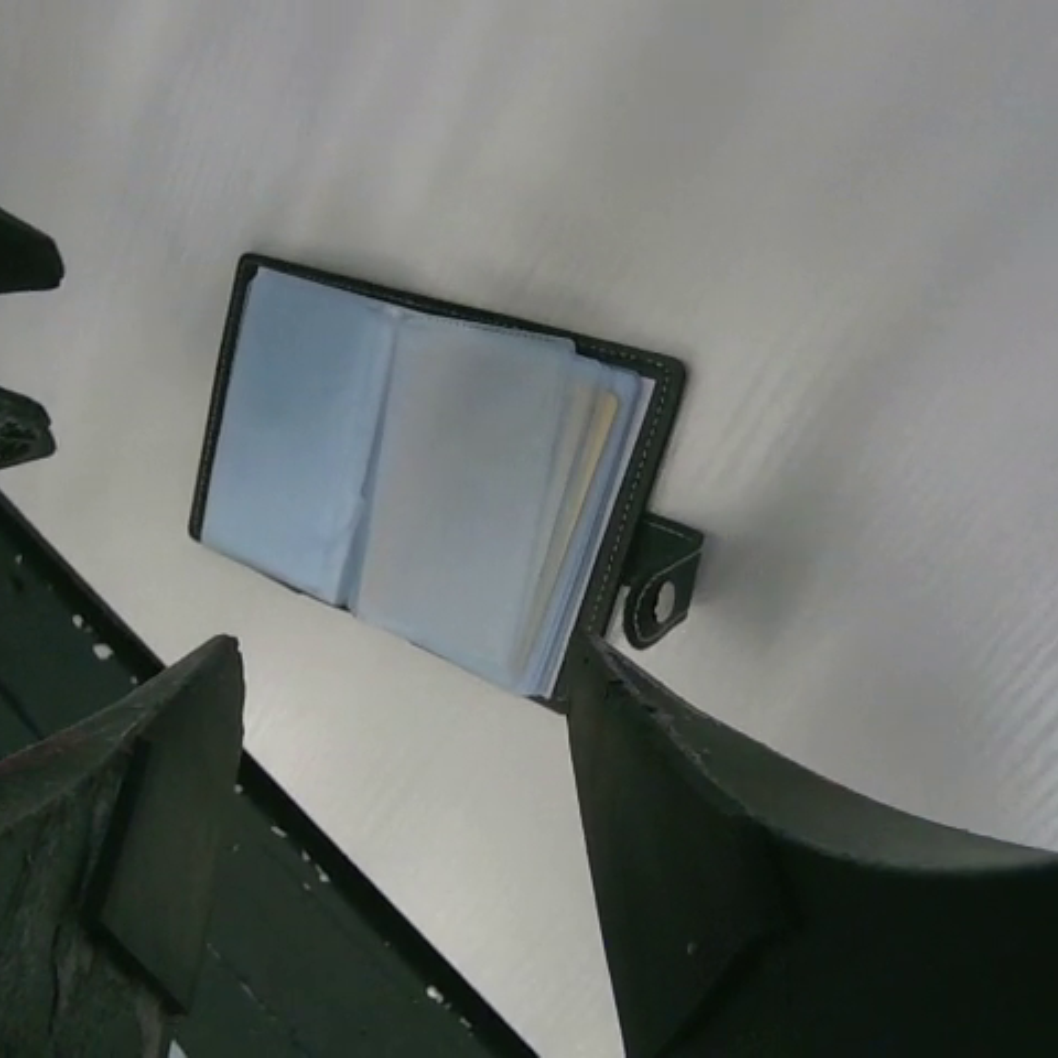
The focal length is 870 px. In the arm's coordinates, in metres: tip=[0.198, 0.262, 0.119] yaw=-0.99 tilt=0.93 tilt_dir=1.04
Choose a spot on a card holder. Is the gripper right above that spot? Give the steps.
Card holder: at (640, 567)
Spot straight below the gripper: (597, 590)
Offset right in the picture ≈ 0.010 m
Offset up in the picture ≈ 0.006 m
Picture right, in the arm's axes = (cos(yaw), sin(yaw)) = (cos(-0.99), sin(-0.99)) = (0.549, -0.836)
Picture up, in the arm's axes = (-sin(yaw), cos(yaw)) = (0.836, 0.549)
Move = offset right * picture right + offset up * picture up = 0.010 * (0.549, -0.836) + 0.006 * (0.836, 0.549) = (0.011, -0.005) m
New position = tip + move = (0.198, 0.262) + (0.011, -0.005) = (0.209, 0.257) m
Length of the move = sqrt(0.011^2 + (-0.005)^2) = 0.012 m
Lined up (within 0.02 m)? 0.012 < 0.02, so yes
